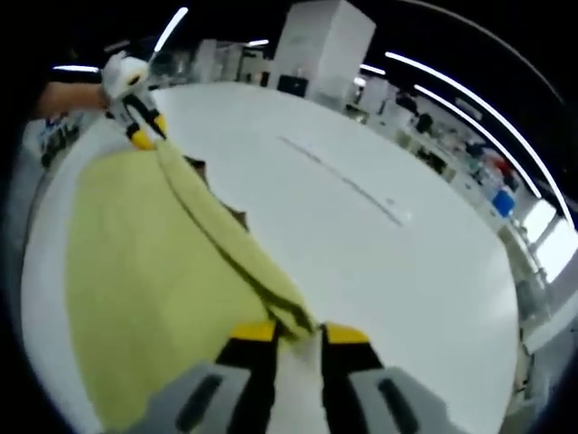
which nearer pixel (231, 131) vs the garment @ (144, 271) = the garment @ (144, 271)
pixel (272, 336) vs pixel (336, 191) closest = pixel (272, 336)
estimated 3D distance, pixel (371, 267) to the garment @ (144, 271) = 215 mm
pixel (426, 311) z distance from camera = 162 mm
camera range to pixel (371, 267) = 187 mm
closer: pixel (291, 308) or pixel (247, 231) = pixel (291, 308)
